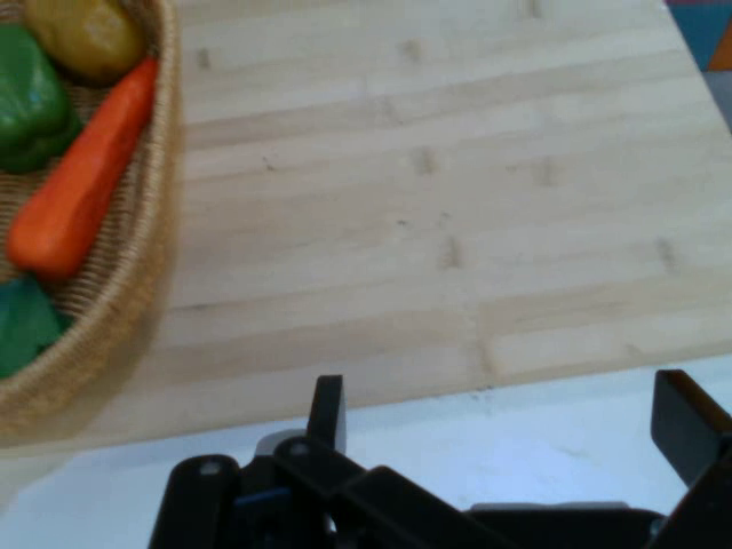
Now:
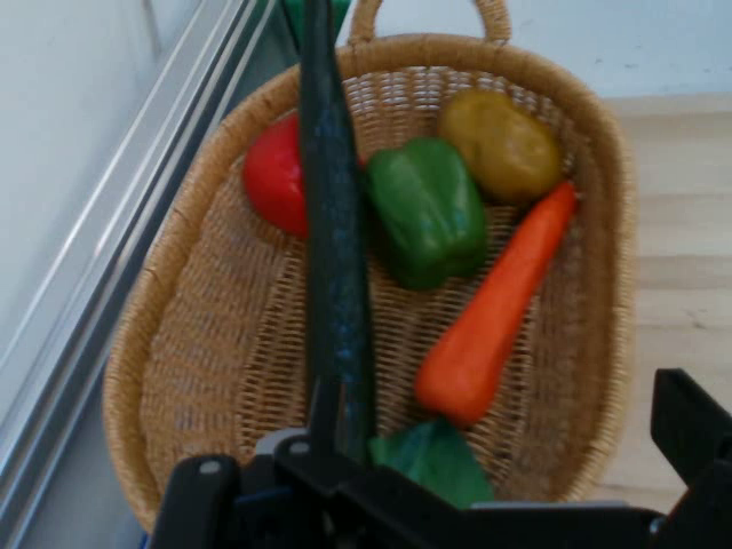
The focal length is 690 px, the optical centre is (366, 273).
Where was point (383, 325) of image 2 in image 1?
out of view
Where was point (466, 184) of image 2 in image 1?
[41, 64]
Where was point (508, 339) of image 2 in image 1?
[94, 198]
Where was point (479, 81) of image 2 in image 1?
out of view
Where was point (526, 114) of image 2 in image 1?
out of view
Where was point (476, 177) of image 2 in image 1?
[59, 59]
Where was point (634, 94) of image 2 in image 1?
out of view
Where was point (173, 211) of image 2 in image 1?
out of view
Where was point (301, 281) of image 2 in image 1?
out of view
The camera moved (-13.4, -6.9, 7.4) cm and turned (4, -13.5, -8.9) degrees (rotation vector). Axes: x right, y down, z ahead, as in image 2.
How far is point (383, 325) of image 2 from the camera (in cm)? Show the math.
Match in image 1: out of view, so can't triangulate
Estimated depth ≈ 42.7 cm
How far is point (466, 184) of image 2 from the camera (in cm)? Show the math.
Match in image 1: (41, 64)
Lens distortion: small
Without the rotation = (41, 64) rotated by (-4, 13.5, 8.9) degrees = (255, 97)
Parallax in x = 255 − 466 = -211 px
Pixels from centre = 255 − 366 = -111 px
Depth = (focal length × move right − pixels from centre × move ahead) / parallax = (690 × (-13.4) − (-111) × 7.4) / (-211) = (-9246 − (-821.4)) / (-211) = -8424.6 / (-211) = 39.9 cm
